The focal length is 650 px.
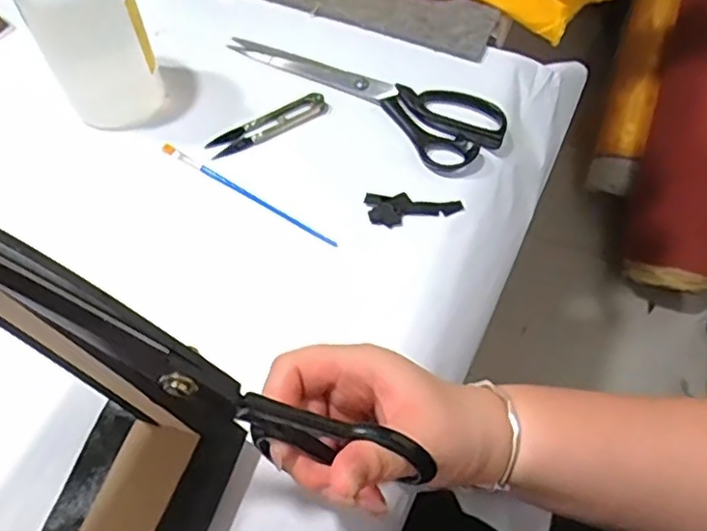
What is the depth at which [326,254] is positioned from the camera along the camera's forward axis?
18.73 inches

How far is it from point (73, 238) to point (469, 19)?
0.381 meters

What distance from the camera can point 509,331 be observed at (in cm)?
127.1

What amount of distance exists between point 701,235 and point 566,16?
2.629ft

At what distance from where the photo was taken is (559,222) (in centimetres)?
128.8

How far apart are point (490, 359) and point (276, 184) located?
852mm

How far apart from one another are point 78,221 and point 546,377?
3.123ft

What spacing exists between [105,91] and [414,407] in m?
0.347

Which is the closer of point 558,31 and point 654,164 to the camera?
point 558,31

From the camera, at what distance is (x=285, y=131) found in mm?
525

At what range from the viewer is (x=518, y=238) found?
1.708 ft

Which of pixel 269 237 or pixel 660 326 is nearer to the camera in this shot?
pixel 269 237

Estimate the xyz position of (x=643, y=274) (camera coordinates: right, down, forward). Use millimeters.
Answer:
(510, 16, 1164)

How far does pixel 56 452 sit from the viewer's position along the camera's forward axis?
40.3 centimetres

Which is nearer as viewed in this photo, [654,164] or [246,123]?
[246,123]

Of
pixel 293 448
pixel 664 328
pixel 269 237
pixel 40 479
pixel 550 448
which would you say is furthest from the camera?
pixel 664 328

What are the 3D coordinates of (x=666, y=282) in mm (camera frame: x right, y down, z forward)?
(535, 29, 1133)

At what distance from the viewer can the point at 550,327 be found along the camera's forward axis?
126.6 centimetres

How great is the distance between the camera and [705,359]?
3.783ft

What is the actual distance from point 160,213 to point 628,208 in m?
0.999

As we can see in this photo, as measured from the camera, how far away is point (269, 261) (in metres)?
0.487

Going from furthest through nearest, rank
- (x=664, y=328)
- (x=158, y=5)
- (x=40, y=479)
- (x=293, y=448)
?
(x=664, y=328) → (x=158, y=5) → (x=40, y=479) → (x=293, y=448)

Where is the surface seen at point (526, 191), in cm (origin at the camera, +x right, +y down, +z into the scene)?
(14.1, -6.0, 53.9)
